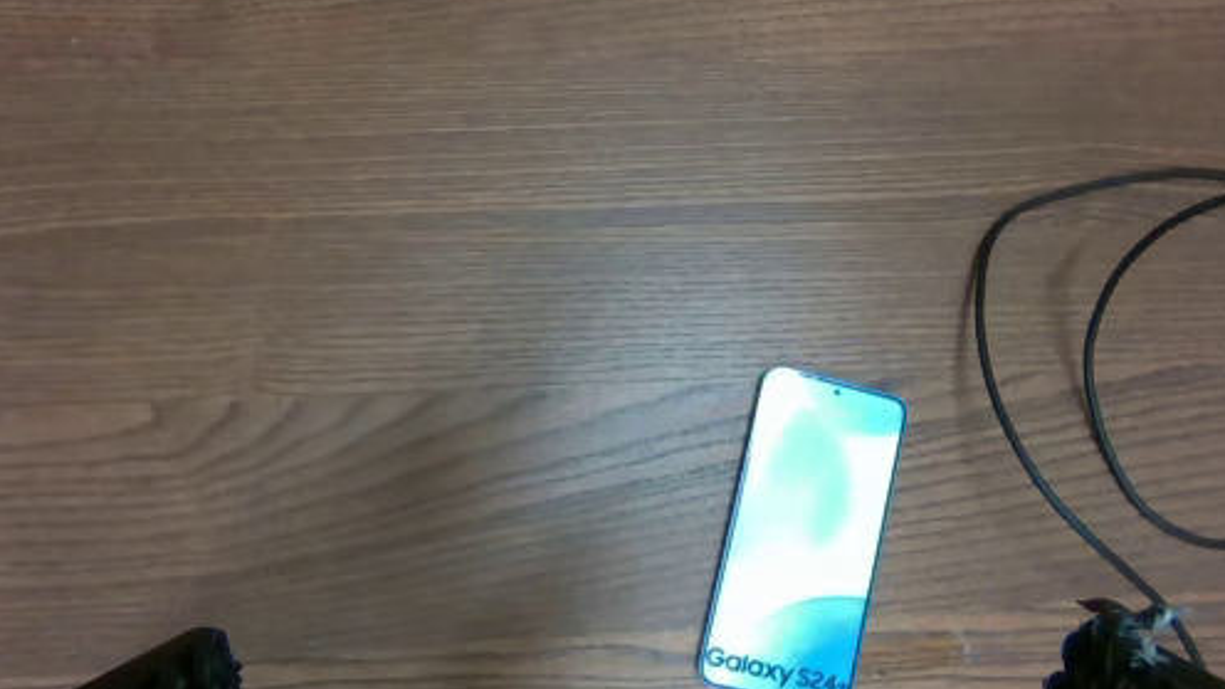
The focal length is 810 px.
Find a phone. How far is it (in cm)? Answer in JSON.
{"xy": [808, 519], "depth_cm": 39.4}
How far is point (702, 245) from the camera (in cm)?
41.3
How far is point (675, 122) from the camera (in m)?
0.418
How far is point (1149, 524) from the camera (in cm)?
41.8
